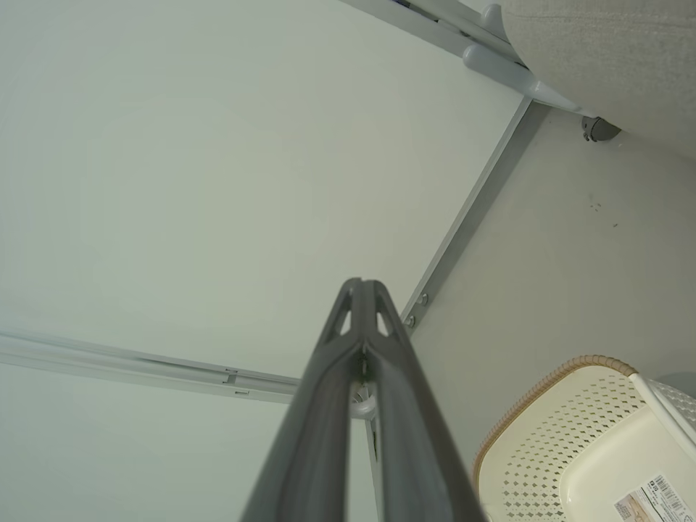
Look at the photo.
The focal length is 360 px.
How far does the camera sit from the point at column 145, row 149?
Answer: 27.8 inches
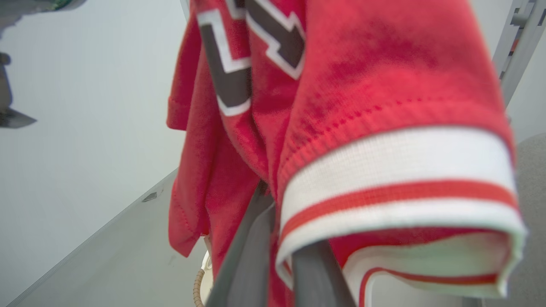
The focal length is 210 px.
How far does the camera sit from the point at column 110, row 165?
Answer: 24.2 inches
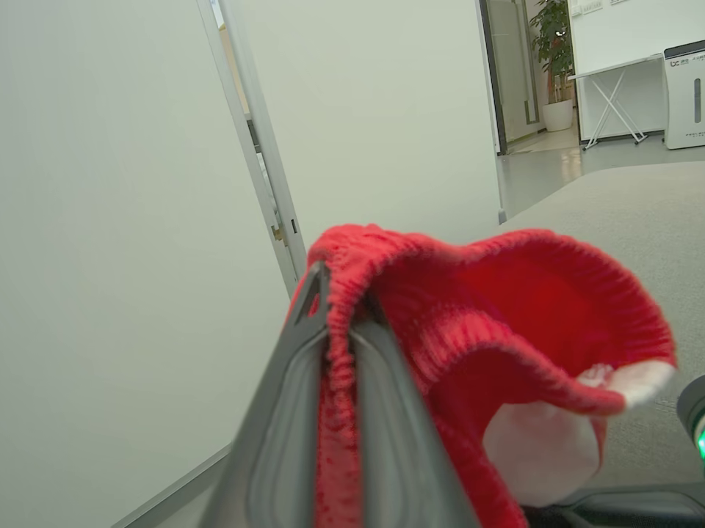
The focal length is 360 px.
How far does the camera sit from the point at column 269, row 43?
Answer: 29.5 inches
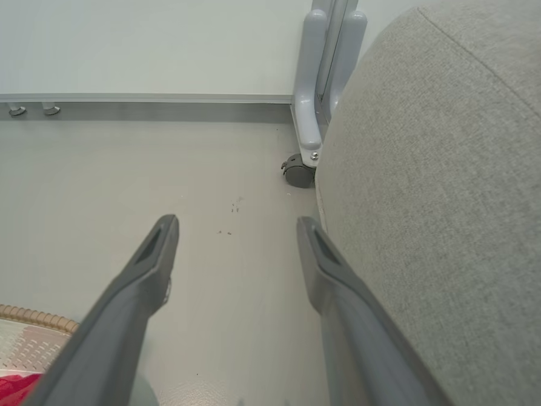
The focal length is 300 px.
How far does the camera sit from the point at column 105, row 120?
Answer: 25.1 inches
